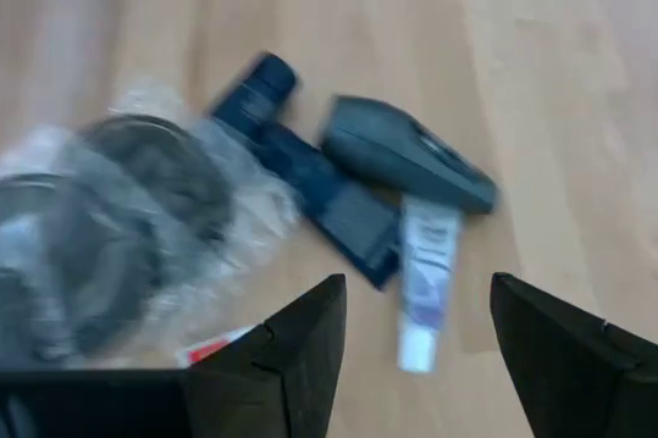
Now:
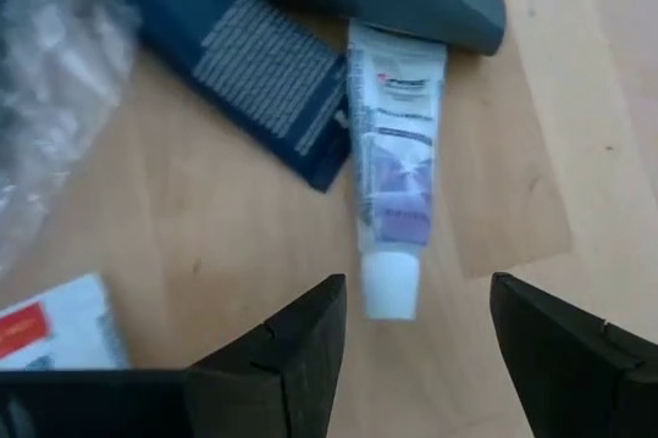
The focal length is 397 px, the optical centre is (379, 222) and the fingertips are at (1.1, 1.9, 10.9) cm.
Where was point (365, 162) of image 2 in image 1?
[406, 276]
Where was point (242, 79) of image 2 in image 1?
[345, 226]
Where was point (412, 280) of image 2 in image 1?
[429, 348]
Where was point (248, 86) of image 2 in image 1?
[348, 229]
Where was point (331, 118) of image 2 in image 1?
[389, 249]
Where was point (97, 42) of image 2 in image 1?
[279, 208]
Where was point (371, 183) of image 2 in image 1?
[408, 289]
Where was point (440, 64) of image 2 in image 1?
[455, 219]
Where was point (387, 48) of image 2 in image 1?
[425, 209]
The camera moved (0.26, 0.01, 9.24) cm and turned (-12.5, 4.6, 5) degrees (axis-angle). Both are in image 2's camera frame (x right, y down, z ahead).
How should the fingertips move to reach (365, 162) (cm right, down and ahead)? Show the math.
In image 1: (406, 276)
Lens distortion: small
Without the rotation = (406, 276) rotated by (12.5, -4.6, -5) degrees = (375, 188)
Shift in y = 188 − 162 = 26 px
Pixels from centre = 188 − 222 = -34 px
Depth = (focal length × move down − pixels from centre × move ahead) ÷ shift = (397 × 0.01 − (-34) × 9.24) ÷ 26 = (3.97 − (-314.16)) ÷ 26 = 318.13 ÷ 26 = 12.2 cm
Right of the camera = (x − centre x) × depth ÷ focal length = (365 − 379) × 12.2 ÷ 397 = -0.4 cm
Down from the camera = (y − centre y) × depth ÷ focal length = (162 − 222) × 12.2 ÷ 397 = -1.8 cm
Offset = (right, down, depth) − fingertips = (-0.4, -1.8, 12.2) − (1.1, 1.9, 10.9) = (-1.5, -3.7, 1.3) cm
If I closed now, would that point be between the fingertips? no
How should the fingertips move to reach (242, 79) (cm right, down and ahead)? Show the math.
In image 1: (345, 226)
Lens distortion: small
Without the rotation = (345, 226) rotated by (12.5, -4.6, -5) degrees = (308, 142)
Shift in x = 308 − 242 = 66 px
Pixels from centre = 308 − 379 = -71 px
Depth = (focal length × move right − pixels from centre × move ahead) ÷ shift = (397 × 0.26 − (-71) × 9.24) ÷ 66 = (103.22 − (-656.04)) ÷ 66 = 759.26 ÷ 66 = 11.5 cm
Right of the camera = (x − centre x) × depth ÷ focal length = (242 − 379) × 11.5 ÷ 397 = -4.0 cm
Down from the camera = (y − centre y) × depth ÷ focal length = (79 − 222) × 11.5 ÷ 397 = -4.1 cm
Offset = (right, down, depth) − fingertips = (-4.0, -4.1, 11.5) − (1.1, 1.9, 10.9) = (-5.1, -6.0, 0.6) cm
If I closed now, would that point be between the fingertips? no
